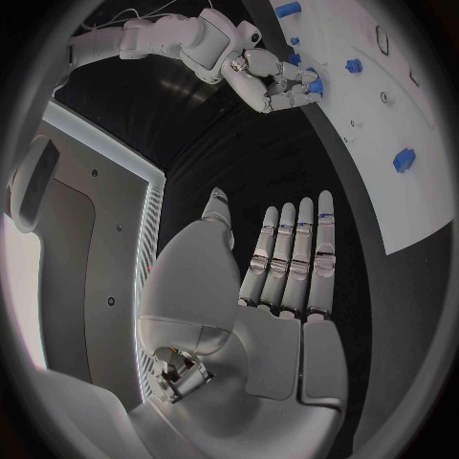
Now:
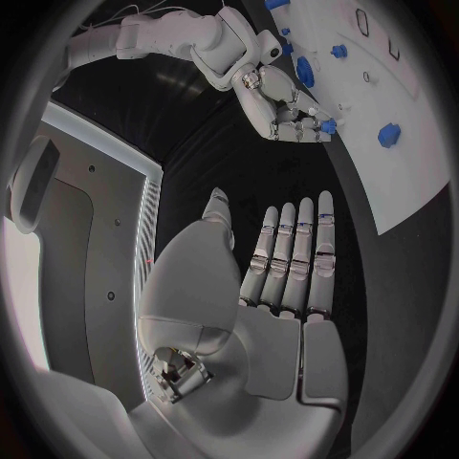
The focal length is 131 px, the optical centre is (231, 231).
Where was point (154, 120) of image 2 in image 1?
[157, 126]
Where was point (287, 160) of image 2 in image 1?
[291, 170]
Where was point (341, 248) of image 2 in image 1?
[345, 258]
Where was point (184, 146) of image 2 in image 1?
[186, 154]
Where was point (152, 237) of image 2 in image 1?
[154, 244]
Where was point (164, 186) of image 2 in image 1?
[167, 193]
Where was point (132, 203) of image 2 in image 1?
[134, 209]
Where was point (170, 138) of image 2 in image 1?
[173, 145]
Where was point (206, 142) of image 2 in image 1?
[209, 151]
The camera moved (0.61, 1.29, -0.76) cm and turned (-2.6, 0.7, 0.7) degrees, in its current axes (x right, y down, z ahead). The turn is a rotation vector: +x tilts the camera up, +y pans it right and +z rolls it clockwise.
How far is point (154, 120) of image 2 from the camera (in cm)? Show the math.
Same point in image 1: (157, 126)
Lens distortion: too large to triangulate
Depth by eye ≈ 118.1 cm
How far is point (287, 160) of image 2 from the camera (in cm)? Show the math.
Same point in image 1: (291, 170)
Lens distortion: too large to triangulate
Depth by eye ≈ 59.8 cm
